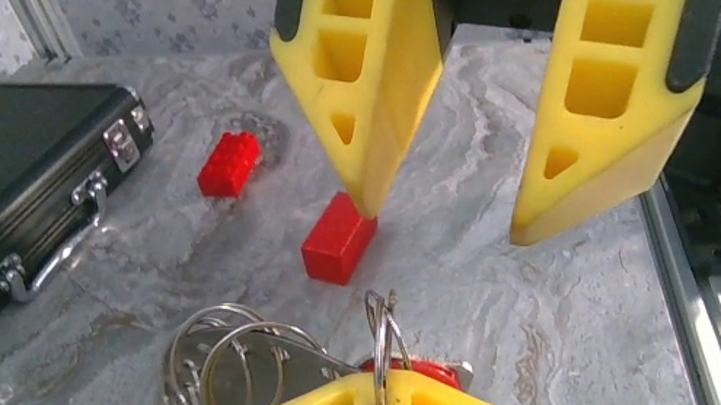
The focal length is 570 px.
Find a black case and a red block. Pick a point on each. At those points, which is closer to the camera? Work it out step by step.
Black case: at (10, 168), depth ~ 41.9 cm
Red block: at (335, 245), depth ~ 37.5 cm
Depths: 37.5 < 41.9
Answer: red block
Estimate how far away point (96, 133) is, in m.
0.461
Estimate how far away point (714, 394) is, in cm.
29.8
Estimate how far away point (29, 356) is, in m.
0.370
